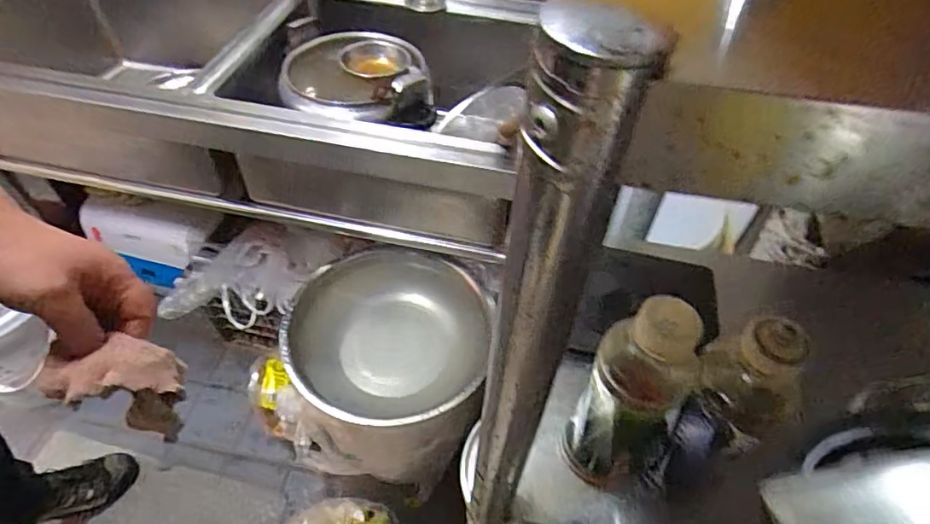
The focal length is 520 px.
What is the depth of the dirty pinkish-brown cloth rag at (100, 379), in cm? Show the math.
Endpoints: (40, 372), (183, 424)
Real span ≈ 12.2 cm
Span in the image = √((183 - 40)² + (424 - 372)²) = 152 px
Distance from the camera = focal length × real span / span in the image = 520 × 12.2 / 152 = 41.7 cm
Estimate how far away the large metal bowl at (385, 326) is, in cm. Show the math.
Endpoints: (280, 335), (490, 335)
Real span ≈ 39.4 cm
Span in the image = 490 - 280 = 210 px
Distance from the camera = focal length × real span / span in the image = 520 × 39.4 / 210 = 97.6 cm
